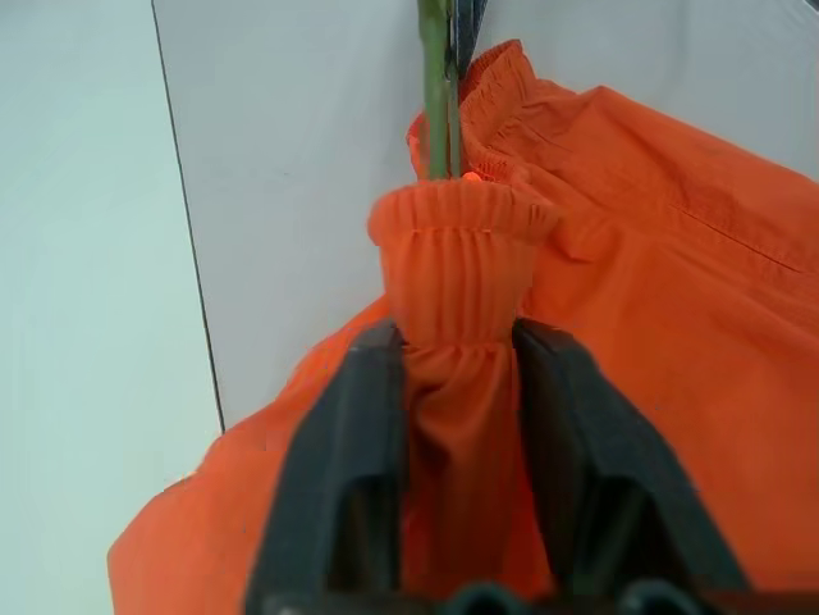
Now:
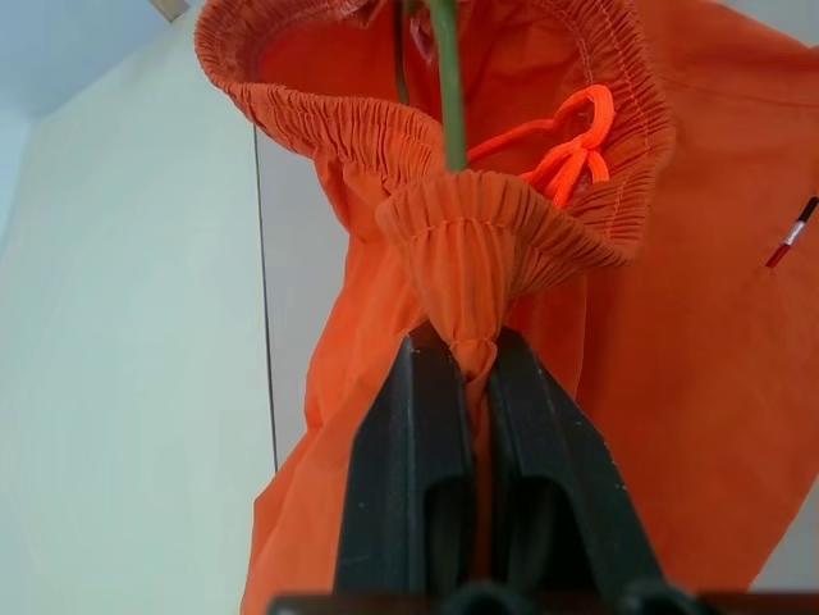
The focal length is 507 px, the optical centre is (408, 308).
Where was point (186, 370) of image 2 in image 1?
[92, 388]
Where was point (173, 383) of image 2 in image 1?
[76, 404]
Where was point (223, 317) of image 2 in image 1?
[136, 322]
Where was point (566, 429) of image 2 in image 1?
on the gripper
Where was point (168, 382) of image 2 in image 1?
[68, 402]
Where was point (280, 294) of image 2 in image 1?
[210, 296]
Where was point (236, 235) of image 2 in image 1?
[144, 225]
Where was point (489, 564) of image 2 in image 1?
on the gripper
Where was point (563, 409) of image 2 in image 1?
on the gripper
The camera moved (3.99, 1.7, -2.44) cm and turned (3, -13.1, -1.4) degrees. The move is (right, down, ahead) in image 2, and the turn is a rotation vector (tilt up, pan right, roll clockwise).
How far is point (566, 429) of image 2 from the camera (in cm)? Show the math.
Same point in image 1: it moves with the camera, so can't triangulate
Estimated depth ≈ 6.6 cm
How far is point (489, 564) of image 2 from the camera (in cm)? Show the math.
Same point in image 1: it moves with the camera, so can't triangulate
Estimated depth ≈ 6.9 cm
